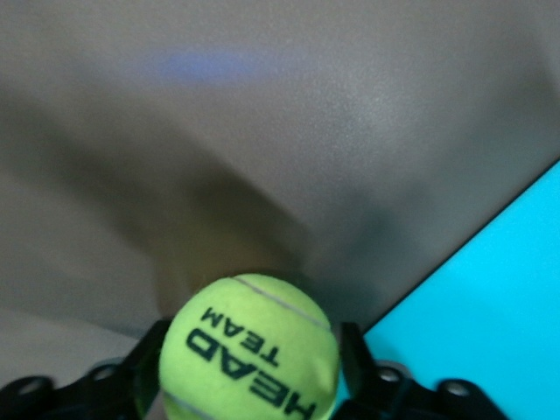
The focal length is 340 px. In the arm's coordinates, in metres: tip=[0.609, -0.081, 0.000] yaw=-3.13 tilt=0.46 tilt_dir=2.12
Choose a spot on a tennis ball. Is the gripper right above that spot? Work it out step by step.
Tennis ball: pixel (249, 354)
Where the gripper would land: (258, 327)
Error right in the image ≈ -0.010 m
Error up in the image ≈ 0.034 m, after correcting for the viewing angle (in raw pixels, the point is below the landing spot)
Image right, in the arm's axes = (cos(yaw), sin(yaw)) = (cos(-3.13), sin(-3.13)) = (-1.000, -0.012)
Image up, in the arm's axes = (-sin(yaw), cos(yaw)) = (0.012, -1.000)
Move = error right × image right + error up × image up = -0.010 × (-1.000, -0.012) + 0.034 × (0.012, -1.000) = (0.010, -0.034) m
Target = tip + move = (0.609, -0.081) + (0.010, -0.034) = (0.619, -0.115) m
Distance to move = √(0.010² + (-0.034)²) = 0.035 m
Lined up (within 0.02 m)? 0.035 ≥ 0.02, so no
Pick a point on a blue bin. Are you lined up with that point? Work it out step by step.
Blue bin: pixel (490, 306)
Where the gripper would land: (258, 327)
Error right in the image ≈ 0.139 m
Error up in the image ≈ -0.016 m, after correcting for the viewing angle (in raw pixels, the point is above the landing spot)
Image right, in the arm's axes = (cos(yaw), sin(yaw)) = (cos(-3.13), sin(-3.13)) = (-1.000, -0.012)
Image up, in the arm's axes = (-sin(yaw), cos(yaw)) = (0.012, -1.000)
Move = error right × image right + error up × image up = 0.139 × (-1.000, -0.012) + (-0.016) × (0.012, -1.000) = (-0.139, 0.014) m
Target = tip + move = (0.609, -0.081) + (-0.139, 0.014) = (0.470, -0.067) m
Distance to move = √((-0.139)² + 0.014²) = 0.140 m
Lined up (within 0.02 m)? 0.140 ≥ 0.02, so no
